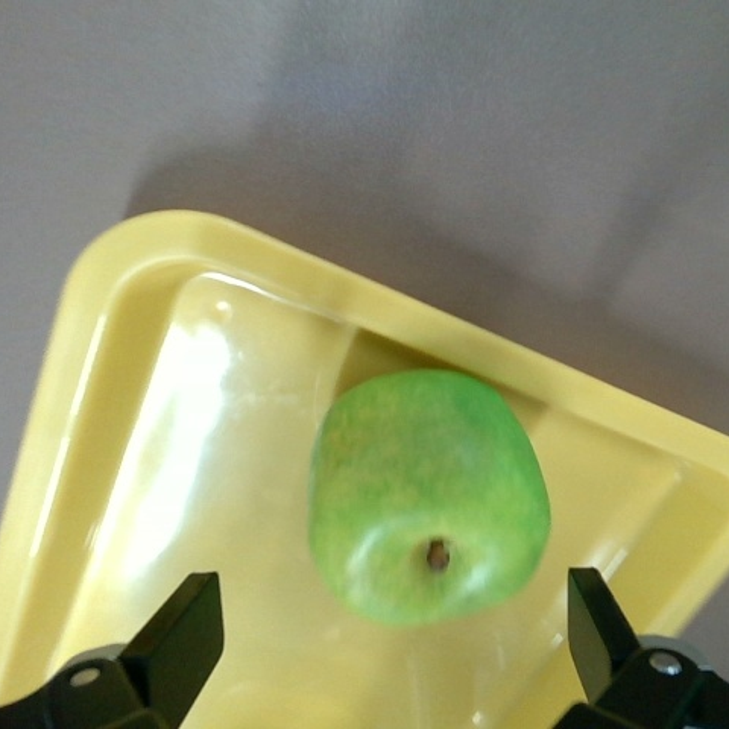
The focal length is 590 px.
In this image, the depth of the tray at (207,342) is roughly 8.0 inches.
In the left-right direction, the apple is displaced from the claw by 0.4 inches right.
Along the tool axis, the apple sits beyond the tool tip by 0.2 inches.
To bring the tool in line with the tray, nudge it left.
